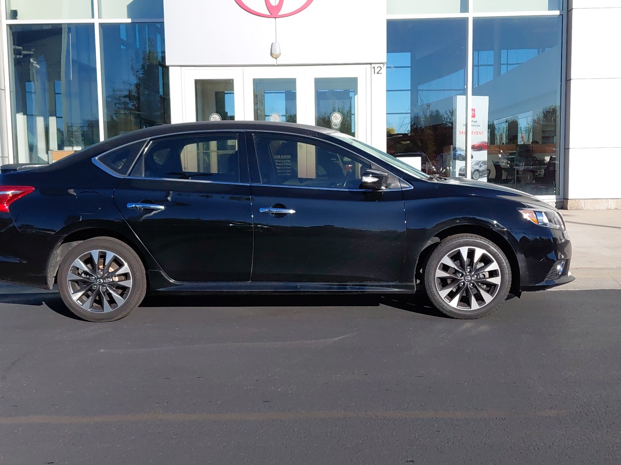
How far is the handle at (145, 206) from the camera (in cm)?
321.0
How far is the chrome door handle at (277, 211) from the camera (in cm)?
320.0
